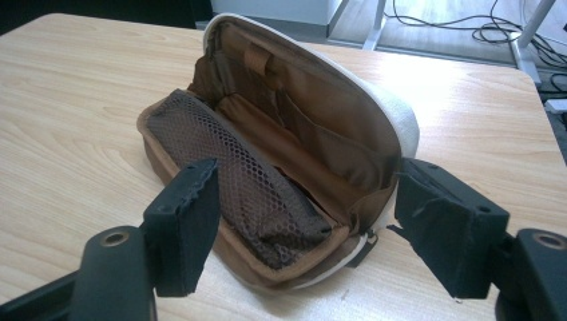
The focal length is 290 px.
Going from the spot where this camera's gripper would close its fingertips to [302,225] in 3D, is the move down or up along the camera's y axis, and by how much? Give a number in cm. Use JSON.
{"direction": "down", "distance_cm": 3.2}

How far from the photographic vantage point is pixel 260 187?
19.1cm

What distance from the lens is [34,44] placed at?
472 millimetres

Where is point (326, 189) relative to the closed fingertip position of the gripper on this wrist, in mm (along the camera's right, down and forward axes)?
(28, 18, 131)

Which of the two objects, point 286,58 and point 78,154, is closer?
point 286,58

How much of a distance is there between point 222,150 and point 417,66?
29.0 cm

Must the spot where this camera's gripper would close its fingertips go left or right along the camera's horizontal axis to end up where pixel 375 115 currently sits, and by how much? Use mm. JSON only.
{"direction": "right", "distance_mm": 44}

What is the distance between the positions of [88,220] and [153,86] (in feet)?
0.638

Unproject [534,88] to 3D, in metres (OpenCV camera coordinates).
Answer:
(0.288, -0.082, 0.330)

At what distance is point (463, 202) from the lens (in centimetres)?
7.0

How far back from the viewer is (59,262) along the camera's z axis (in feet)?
0.722

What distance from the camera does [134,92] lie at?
0.365 meters

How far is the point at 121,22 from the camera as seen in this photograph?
0.517 metres

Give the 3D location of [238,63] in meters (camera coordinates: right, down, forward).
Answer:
(-0.040, -0.088, 0.265)

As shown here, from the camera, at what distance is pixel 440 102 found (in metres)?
0.323

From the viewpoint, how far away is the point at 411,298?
19.2 cm

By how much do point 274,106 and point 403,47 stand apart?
162.3 centimetres

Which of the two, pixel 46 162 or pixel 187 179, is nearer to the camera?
pixel 187 179

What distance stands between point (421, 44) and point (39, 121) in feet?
5.817

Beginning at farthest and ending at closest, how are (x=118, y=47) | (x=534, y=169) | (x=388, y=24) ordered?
(x=388, y=24) → (x=118, y=47) → (x=534, y=169)

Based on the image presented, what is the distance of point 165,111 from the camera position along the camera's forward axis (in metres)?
0.257

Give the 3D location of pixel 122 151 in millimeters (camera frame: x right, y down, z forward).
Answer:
(-165, -8, 297)

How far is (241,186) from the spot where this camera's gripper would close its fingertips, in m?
0.090

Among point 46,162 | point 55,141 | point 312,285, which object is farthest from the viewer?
point 55,141

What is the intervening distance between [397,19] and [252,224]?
6.716 feet

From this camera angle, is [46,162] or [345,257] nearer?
[345,257]

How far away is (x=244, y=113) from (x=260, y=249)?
17.4 centimetres
